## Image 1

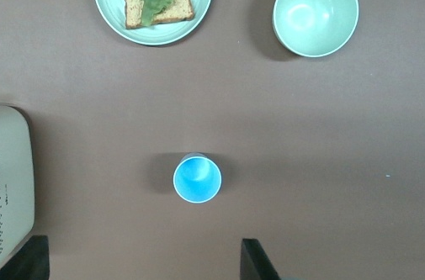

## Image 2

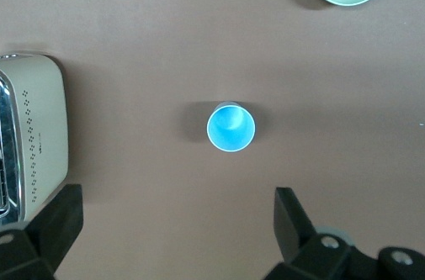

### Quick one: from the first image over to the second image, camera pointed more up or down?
down

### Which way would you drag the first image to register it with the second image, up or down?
up

